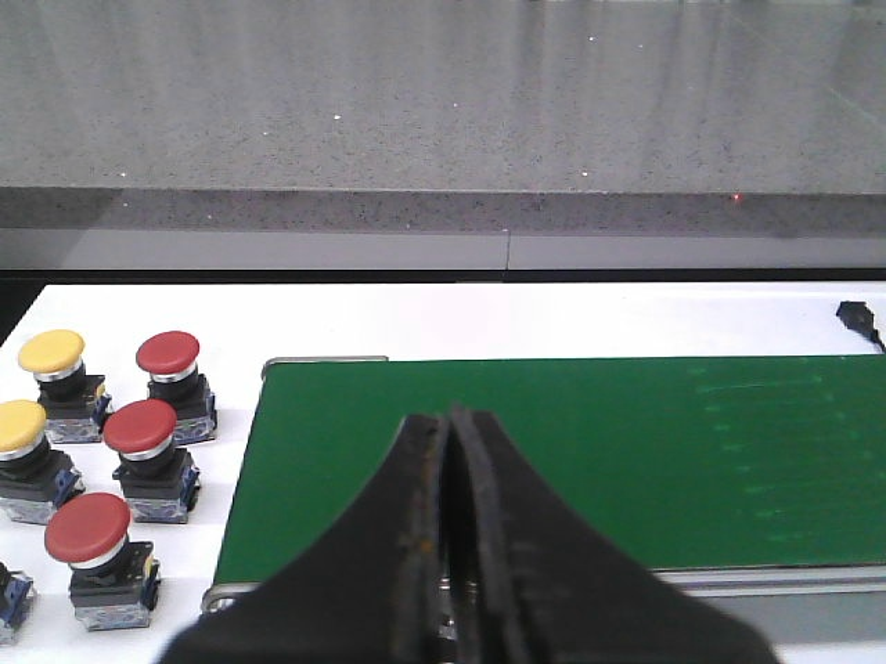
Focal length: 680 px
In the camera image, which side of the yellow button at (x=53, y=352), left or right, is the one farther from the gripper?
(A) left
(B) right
(A) left
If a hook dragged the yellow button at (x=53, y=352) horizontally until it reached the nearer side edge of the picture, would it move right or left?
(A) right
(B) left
(B) left
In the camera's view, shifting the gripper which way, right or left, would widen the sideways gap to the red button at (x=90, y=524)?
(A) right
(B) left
(A) right
